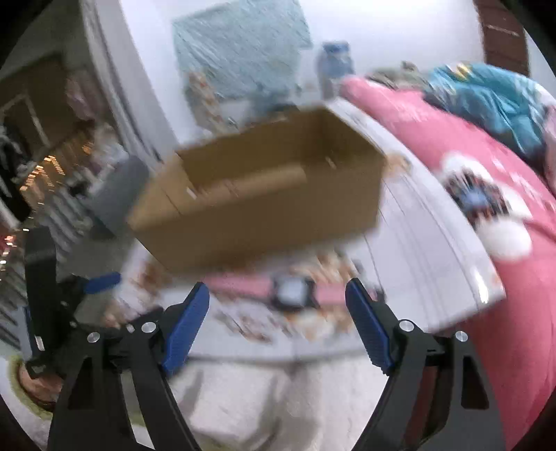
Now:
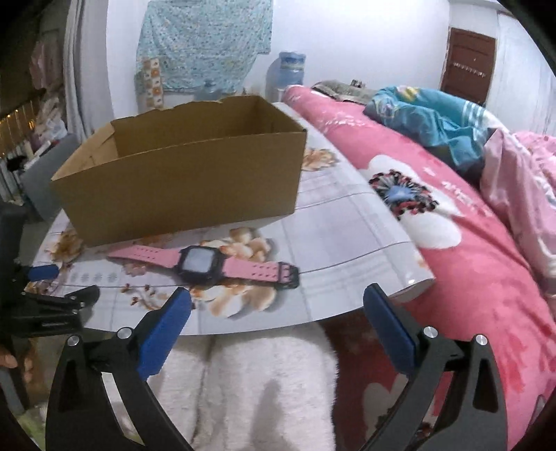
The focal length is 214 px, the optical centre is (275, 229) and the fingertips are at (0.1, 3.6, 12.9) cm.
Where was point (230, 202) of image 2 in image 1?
[313, 225]
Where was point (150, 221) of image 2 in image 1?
[237, 251]
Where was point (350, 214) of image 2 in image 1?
[429, 227]
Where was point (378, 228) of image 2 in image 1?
[456, 241]
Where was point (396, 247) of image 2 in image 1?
[472, 261]
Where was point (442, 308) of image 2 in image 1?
[508, 322]
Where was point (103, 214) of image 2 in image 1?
[188, 249]
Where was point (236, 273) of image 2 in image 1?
[329, 301]
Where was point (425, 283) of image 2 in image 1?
[496, 298]
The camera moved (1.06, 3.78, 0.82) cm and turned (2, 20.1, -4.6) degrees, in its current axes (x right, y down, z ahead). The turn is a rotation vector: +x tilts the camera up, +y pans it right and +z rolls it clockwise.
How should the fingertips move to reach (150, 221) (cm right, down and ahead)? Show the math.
Match in image 1: (237, 251)
Lens distortion: large, but it mostly cancels out here
Corrected for the turn = (237, 251) rotated by (-2, -20.1, 4.6) degrees = (148, 255)
Shift in y = 255 - 221 = 34 px
Pixels from centre = 255 - 229 = 26 px
Depth = (focal length * move down - pixels from centre * move ahead) / shift = (214 * 3.78 - 26 * 0.82) / 34 = (808.92 - 21.32) / 34 = 787.6 / 34 = 23.2 cm
Right of the camera ≈ -15.3 cm
Down from the camera ≈ -1.0 cm
From the fingertips = (right, down, depth) - fingertips = (-15.3, -1.0, 23.2) - (0.1, 3.6, 12.9) = (-15.4, -4.6, 10.3) cm
Between the fingers? no
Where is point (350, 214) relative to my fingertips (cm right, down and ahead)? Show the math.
Match in image 1: (429, 227)
Lens distortion: too large to triangulate
Estimated depth ≈ 26.3 cm
Right of the camera ≈ 9.6 cm
Down from the camera ≈ -1.9 cm
From the fingertips = (right, down, depth) - fingertips = (9.6, -1.9, 26.3) - (0.1, 3.6, 12.9) = (9.5, -5.5, 13.4) cm
Between the fingers? no
